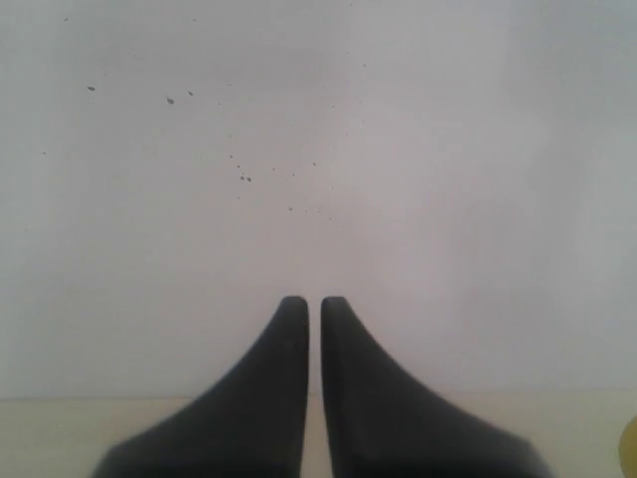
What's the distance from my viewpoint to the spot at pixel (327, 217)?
Maybe 28.4 centimetres.
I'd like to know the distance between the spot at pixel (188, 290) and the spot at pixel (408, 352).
Somewhere around 13.8 centimetres.
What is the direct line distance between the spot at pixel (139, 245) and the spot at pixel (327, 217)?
Straight line: 10.6 centimetres.
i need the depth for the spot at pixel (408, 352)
30.3 centimetres, roughly.
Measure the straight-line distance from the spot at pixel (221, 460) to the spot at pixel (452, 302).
Around 27.3 centimetres, point to point.
